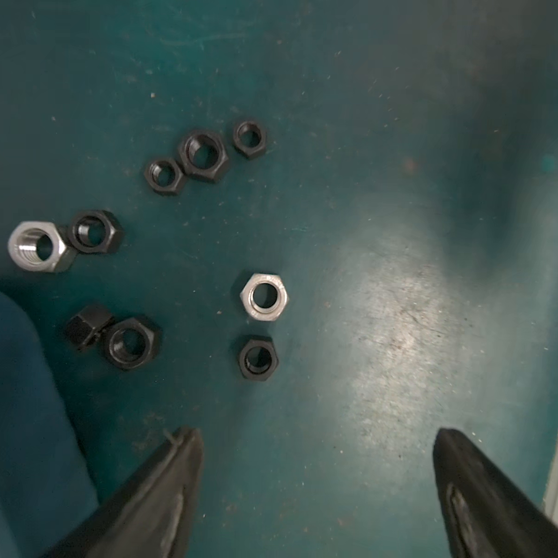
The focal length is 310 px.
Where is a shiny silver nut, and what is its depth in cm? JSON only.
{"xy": [33, 233], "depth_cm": 15.3}
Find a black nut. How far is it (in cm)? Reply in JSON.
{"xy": [120, 353], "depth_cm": 15.8}
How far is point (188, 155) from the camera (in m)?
0.160
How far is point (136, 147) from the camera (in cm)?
16.3
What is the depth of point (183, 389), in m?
0.171
